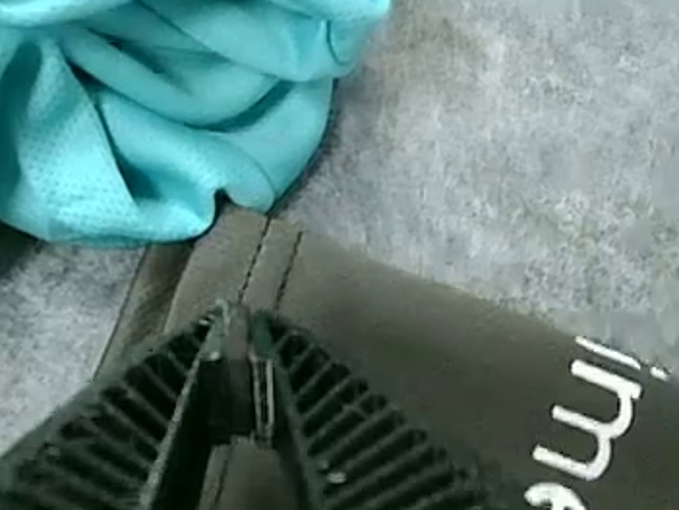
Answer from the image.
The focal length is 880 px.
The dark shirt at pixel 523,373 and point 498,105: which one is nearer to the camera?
The dark shirt at pixel 523,373, I think.

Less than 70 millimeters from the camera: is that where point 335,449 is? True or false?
false

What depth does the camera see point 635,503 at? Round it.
The camera is 15 centimeters from point 635,503.

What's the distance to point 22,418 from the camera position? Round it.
I'd say 16 centimeters.

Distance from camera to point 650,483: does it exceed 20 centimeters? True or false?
false

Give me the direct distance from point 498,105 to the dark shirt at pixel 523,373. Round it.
It's about 6 centimeters.

